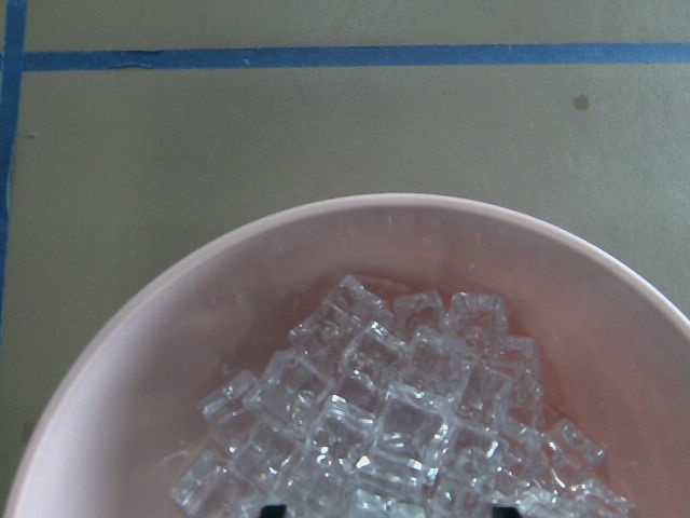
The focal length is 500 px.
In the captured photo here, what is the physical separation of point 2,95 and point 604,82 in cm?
29.4

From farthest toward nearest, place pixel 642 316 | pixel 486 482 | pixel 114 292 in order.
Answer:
pixel 114 292
pixel 486 482
pixel 642 316

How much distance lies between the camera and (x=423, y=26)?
247mm

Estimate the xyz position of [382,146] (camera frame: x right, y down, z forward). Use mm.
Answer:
(17, -53, 240)

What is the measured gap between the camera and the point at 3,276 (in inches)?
9.09

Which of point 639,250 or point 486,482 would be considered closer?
point 486,482

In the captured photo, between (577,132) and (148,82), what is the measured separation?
0.210 meters

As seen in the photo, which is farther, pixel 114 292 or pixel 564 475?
pixel 114 292

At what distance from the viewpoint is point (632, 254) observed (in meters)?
0.235

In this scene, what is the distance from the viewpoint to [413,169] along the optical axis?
23.8cm

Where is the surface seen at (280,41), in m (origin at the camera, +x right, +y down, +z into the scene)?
(-0.032, -0.106, 0.246)

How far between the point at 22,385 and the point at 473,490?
199mm

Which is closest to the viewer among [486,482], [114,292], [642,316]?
[642,316]

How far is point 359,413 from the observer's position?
178 mm

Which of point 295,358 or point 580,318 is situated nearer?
point 580,318

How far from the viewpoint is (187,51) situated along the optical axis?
0.803 ft

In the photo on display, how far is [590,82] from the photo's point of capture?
245 mm

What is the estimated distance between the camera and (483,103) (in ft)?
0.797

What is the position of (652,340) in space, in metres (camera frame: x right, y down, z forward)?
(0.086, 0.023, 0.139)

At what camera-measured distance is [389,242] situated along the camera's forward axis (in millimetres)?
153

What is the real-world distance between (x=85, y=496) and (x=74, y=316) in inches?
4.13

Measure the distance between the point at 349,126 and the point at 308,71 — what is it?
0.113 feet

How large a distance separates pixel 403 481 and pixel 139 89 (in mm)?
211
